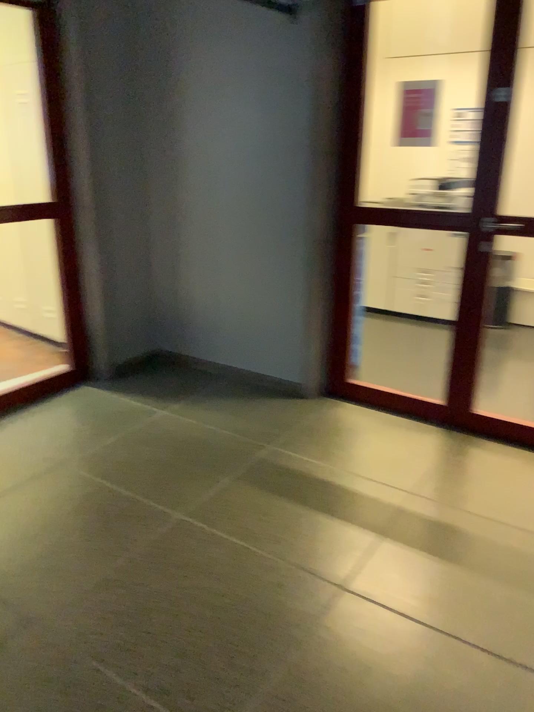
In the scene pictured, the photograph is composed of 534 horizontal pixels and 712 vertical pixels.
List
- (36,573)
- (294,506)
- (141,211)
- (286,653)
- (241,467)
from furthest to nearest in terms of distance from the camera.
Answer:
1. (141,211)
2. (241,467)
3. (294,506)
4. (36,573)
5. (286,653)

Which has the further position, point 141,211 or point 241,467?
point 141,211

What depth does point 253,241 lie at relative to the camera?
345 centimetres

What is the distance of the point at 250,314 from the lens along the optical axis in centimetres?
361

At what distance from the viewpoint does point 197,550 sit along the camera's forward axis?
215 centimetres

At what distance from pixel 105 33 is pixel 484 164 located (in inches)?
85.8

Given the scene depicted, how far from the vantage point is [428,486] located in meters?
2.57

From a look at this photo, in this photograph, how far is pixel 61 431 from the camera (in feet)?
9.98

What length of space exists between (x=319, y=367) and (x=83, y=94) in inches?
78.7

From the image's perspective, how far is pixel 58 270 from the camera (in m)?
3.49

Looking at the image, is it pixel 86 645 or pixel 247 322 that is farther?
pixel 247 322

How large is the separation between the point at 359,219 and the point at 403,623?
2027mm

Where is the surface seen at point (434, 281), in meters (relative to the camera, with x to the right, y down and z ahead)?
(1.40, -0.56, 4.93)

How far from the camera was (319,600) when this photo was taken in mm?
1926

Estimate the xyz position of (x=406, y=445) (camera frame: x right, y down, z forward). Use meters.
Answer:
(0.70, 0.48, 2.93)

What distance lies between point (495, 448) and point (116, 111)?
282cm

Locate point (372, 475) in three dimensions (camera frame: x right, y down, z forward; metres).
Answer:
(0.48, 0.57, 2.66)

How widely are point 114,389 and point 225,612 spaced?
1937mm

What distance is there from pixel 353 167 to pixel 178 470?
1.79 metres

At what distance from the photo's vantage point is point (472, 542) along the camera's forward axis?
2.22m

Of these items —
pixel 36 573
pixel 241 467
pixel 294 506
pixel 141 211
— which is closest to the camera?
pixel 36 573

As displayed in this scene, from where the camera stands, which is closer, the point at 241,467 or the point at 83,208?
the point at 241,467

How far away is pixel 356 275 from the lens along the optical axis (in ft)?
10.7
